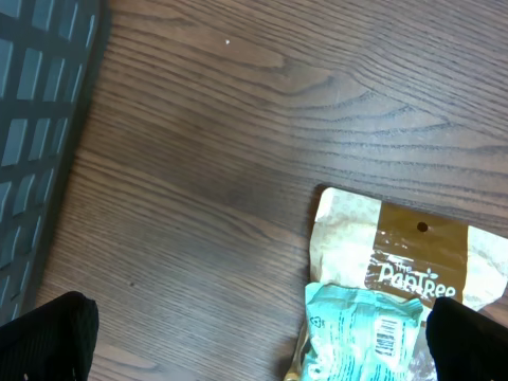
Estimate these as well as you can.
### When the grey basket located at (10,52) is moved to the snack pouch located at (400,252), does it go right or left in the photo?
right

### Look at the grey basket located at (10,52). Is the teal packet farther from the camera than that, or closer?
farther

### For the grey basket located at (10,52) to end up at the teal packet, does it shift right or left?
right

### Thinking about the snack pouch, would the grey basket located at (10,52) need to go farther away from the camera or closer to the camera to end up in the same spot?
farther

